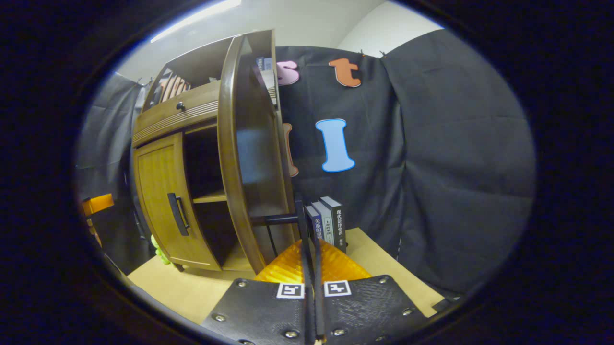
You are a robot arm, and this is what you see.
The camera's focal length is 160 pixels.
Depth reading at point <242, 160>? Round it.
Answer: 4 in
What's the range from the camera to point <407, 80>? Round it.
Answer: 24 in
Measure how much further back point <389, 180> is relative to point <249, 197>. Round it.
Answer: 28 in
What depth would a depth sensor at the camera report for point <271, 269>? Round it.
Answer: 3 in
Need depth of point <297, 267> from the camera. Round it.
Answer: 3 in
What's the as-the-crow-flies distance from point <389, 180> to point <297, 267>? Round it.
Answer: 35 in
